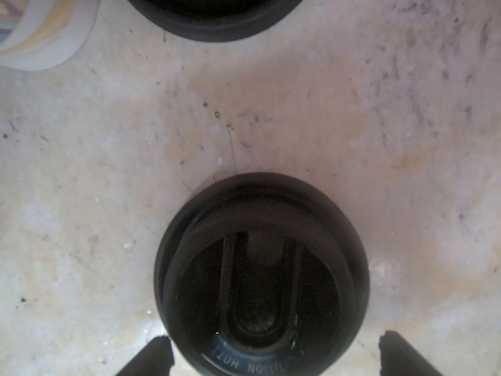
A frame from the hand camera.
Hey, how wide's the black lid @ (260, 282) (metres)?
About 0.08 metres, judging by the image.
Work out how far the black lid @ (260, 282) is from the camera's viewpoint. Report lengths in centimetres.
11 centimetres.
